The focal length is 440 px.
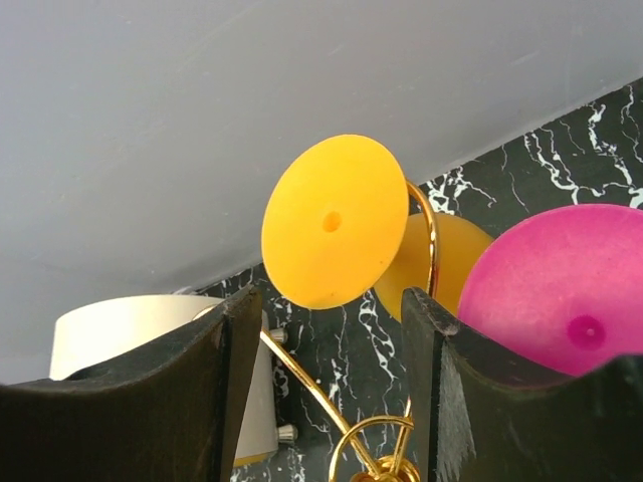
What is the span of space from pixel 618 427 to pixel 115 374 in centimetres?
7.3

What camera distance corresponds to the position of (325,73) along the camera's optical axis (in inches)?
14.94

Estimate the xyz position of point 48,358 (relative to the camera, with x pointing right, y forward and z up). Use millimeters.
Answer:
(-576, 954, -251)

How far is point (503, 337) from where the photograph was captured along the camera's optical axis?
0.437ft

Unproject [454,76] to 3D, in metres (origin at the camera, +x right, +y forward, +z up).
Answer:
(0.126, 0.401, 0.154)

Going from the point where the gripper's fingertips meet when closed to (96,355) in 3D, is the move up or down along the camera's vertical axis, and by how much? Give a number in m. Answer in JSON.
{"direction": "down", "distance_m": 0.092}

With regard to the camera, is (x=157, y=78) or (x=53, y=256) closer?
(x=157, y=78)

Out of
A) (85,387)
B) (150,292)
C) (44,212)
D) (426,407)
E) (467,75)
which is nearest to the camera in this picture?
(85,387)

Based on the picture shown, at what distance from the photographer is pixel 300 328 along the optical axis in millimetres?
604

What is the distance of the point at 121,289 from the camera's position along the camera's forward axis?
71.4 centimetres

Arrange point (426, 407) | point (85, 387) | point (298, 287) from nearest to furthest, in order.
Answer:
point (85, 387) → point (426, 407) → point (298, 287)

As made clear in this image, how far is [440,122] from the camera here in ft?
1.497

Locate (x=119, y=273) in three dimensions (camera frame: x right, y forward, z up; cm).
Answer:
(-29.9, 66.6, -4.9)

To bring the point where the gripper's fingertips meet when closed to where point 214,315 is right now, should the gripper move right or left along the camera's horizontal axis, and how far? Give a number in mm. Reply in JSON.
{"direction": "left", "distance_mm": 30}

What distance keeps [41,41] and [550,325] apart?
0.367 m

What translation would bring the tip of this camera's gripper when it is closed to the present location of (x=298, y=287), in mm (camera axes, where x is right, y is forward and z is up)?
(-12, 32, 0)

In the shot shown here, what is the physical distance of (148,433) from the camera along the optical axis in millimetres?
65

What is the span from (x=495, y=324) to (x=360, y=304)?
428 mm

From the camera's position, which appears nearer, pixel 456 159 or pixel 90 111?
pixel 90 111

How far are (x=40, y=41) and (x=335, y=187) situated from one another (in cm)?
26.9

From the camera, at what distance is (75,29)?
0.314 meters

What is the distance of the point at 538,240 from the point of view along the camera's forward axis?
0.138 m

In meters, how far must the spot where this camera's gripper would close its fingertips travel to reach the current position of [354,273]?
0.022

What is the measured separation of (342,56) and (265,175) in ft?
0.577

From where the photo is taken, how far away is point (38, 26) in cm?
30.9

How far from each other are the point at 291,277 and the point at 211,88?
253mm

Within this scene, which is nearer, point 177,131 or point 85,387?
point 85,387
